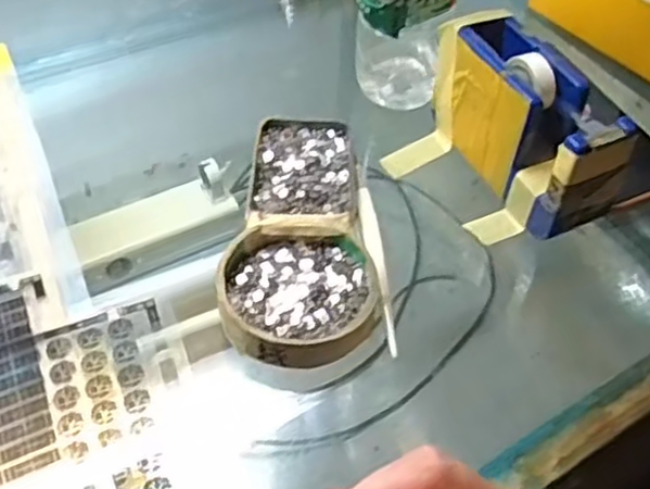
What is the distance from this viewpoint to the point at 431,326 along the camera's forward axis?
61.6 cm

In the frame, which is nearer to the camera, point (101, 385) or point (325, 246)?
point (101, 385)

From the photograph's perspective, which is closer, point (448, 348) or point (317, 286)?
point (317, 286)

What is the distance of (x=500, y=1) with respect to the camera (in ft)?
2.208

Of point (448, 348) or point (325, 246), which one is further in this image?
point (448, 348)

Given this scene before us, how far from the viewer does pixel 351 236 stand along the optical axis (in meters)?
0.411

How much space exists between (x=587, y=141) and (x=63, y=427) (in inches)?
11.40

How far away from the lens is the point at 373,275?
40.6 centimetres

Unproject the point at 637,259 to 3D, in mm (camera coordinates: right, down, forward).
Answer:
(278, 13, 646)

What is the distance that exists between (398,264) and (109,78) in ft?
1.243

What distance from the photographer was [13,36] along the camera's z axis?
76.2 centimetres

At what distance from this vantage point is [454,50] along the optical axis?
452 mm

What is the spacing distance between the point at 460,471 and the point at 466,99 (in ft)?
0.885

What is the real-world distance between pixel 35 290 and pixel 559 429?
10.93 inches

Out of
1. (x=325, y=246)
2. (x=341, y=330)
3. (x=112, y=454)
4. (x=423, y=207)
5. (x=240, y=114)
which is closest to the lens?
(x=112, y=454)

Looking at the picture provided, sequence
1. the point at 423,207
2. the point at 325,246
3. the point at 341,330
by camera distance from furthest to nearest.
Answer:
the point at 423,207 → the point at 325,246 → the point at 341,330

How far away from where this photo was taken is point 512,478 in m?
0.356

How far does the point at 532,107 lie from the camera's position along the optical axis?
1.316 feet

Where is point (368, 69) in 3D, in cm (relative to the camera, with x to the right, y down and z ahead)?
(3.1, -12.5, 51.7)

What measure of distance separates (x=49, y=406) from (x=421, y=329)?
32.4 cm

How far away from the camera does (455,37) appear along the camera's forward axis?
446mm

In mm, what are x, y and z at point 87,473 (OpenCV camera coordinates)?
(-100, 95, 338)

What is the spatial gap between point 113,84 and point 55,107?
0.068 meters
